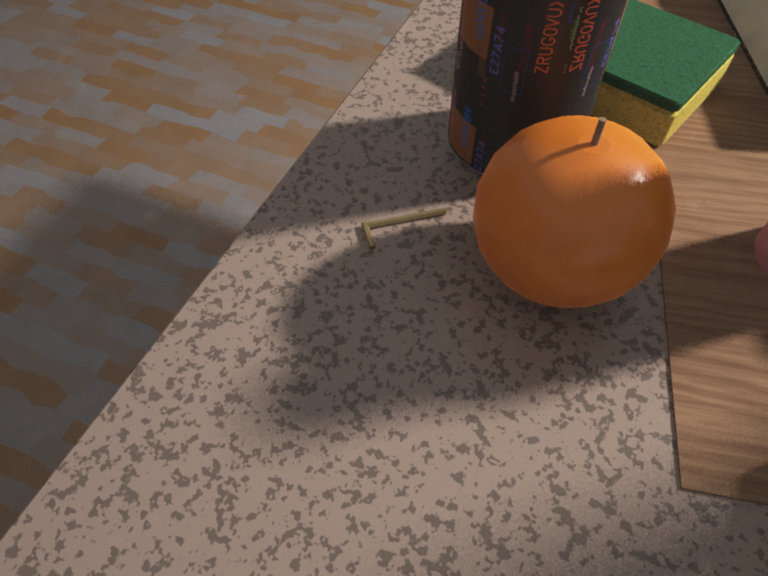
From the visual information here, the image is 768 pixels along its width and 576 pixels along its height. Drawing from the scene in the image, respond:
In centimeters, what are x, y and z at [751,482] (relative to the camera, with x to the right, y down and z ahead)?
(12.5, 6.6, 20.4)

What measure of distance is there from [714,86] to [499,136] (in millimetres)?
147

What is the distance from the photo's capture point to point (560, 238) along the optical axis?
20.1 centimetres

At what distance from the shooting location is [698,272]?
0.845ft

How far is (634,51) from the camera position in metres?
0.309

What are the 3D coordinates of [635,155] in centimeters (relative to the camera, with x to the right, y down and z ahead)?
(8.6, -4.5, 20.5)

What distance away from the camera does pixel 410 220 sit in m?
0.277

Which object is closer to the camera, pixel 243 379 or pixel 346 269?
pixel 243 379

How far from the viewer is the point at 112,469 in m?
0.207

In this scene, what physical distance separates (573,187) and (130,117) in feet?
4.972

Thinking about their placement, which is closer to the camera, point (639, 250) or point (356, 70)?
point (639, 250)

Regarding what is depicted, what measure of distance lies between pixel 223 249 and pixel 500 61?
1060mm

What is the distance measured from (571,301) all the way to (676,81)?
14.9cm

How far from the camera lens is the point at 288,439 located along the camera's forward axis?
21.4 cm

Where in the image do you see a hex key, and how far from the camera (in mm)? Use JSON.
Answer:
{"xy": [396, 220], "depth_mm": 274}

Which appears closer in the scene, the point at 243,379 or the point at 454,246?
the point at 243,379

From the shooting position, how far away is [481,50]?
24.5 cm

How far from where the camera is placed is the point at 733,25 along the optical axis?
0.373 m
